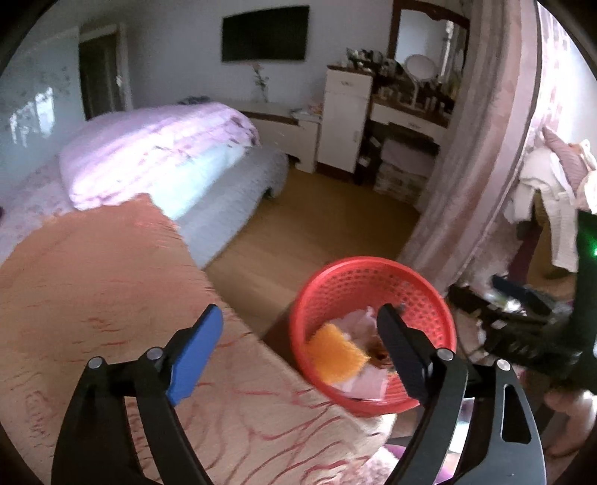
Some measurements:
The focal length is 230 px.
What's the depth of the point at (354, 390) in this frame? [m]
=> 0.253 m.
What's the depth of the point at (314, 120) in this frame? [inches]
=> 52.9 in.
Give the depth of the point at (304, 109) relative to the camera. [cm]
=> 142.9 cm.
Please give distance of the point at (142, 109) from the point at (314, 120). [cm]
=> 115.6 cm.
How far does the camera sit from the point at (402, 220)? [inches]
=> 51.2 in.
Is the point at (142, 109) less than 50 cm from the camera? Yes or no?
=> No.
